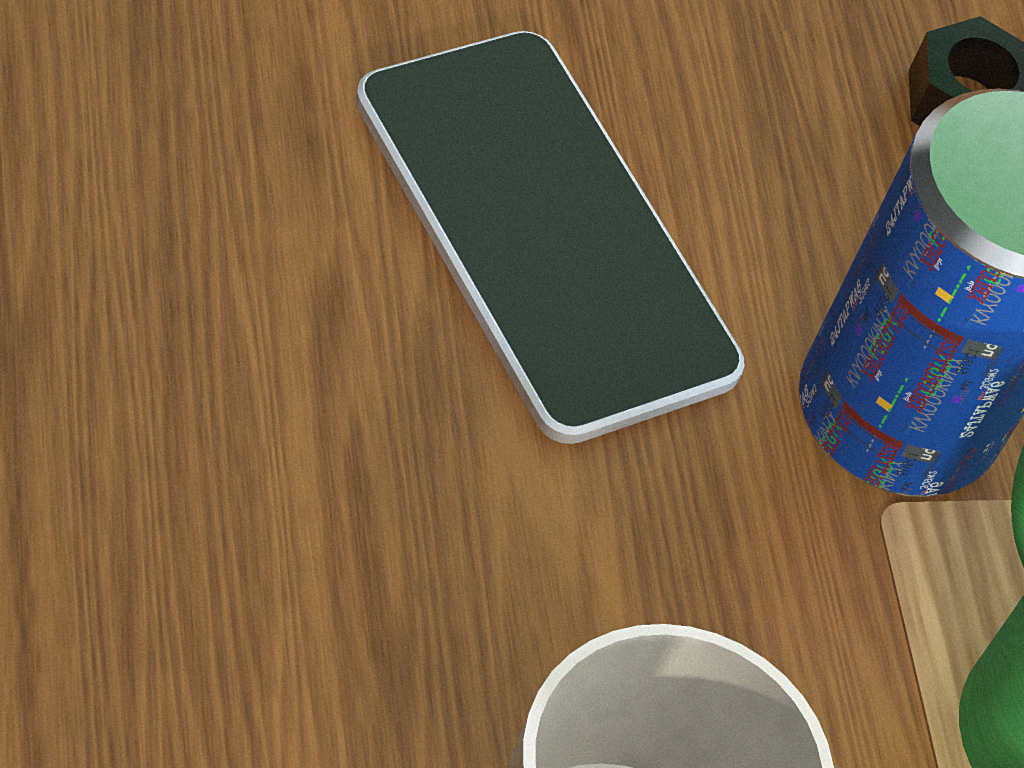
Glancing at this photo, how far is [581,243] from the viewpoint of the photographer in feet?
2.791

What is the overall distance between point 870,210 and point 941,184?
0.151m

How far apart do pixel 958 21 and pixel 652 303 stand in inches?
7.14

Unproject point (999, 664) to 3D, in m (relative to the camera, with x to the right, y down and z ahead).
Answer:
(0.136, 0.078, 0.760)

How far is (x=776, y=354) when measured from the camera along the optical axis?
0.851 m

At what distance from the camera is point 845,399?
2.651 feet

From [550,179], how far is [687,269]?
0.172 feet

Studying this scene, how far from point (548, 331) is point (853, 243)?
11.6 centimetres

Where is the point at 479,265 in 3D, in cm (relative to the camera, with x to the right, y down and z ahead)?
(-1.0, -3.6, 83.9)

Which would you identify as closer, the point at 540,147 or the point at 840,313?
the point at 840,313

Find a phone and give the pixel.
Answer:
(548, 236)

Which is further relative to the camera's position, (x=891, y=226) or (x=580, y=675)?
(x=891, y=226)

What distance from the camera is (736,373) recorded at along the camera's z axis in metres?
0.835

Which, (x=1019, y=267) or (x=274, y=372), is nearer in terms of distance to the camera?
(x=1019, y=267)

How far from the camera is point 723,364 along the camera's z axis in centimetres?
83.5

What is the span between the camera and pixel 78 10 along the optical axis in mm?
875

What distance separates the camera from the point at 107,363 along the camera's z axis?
31.65 inches

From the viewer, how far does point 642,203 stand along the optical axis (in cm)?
86.4
